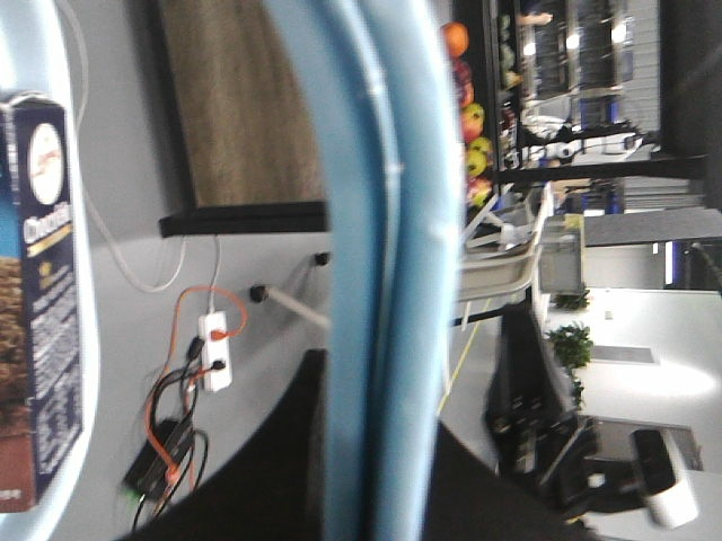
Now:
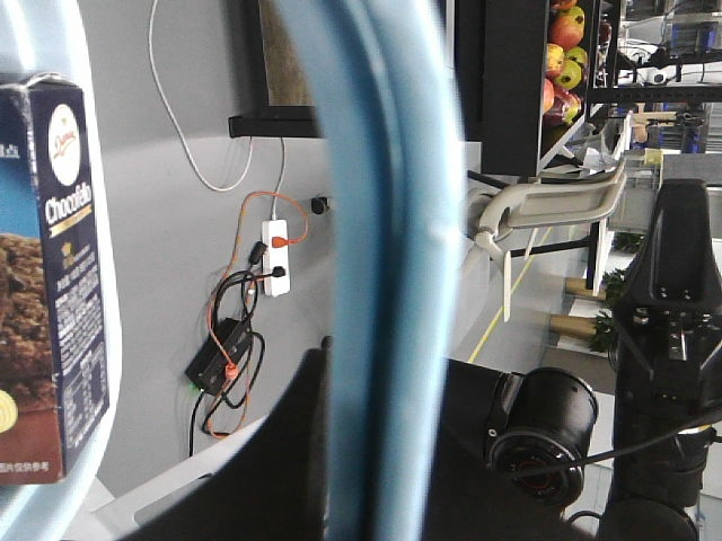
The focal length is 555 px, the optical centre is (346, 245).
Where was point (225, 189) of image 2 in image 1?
[158, 289]
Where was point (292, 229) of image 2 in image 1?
[231, 321]
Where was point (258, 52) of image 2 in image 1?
[187, 156]
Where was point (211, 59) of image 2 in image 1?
[140, 166]
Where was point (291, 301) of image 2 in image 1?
[234, 394]
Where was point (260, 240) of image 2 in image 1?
[197, 336]
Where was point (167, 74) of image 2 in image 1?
[95, 184]
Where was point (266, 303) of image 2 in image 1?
[207, 399]
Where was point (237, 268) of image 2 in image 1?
[174, 366]
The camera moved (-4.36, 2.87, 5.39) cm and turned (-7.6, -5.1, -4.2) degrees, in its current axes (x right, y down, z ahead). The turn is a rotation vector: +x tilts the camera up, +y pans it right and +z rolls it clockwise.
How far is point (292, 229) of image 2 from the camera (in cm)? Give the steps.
Match in image 1: (231, 321)
Lens distortion: small
Corrected for the turn = (231, 321) rotated by (7.6, 5.1, 4.2) degrees = (280, 240)
Disparity in x = 280 - 292 = -12 px
Pixels from centre = 280 - 346 = -66 px
Depth = (focal length * move right - pixels from centre * move ahead) / disparity = (555 * (-4.36) - (-66) * 5.39) / (-12) = (-2419.8 - (-355.74)) / (-12) = -2064.06 / (-12) = 172.0 cm
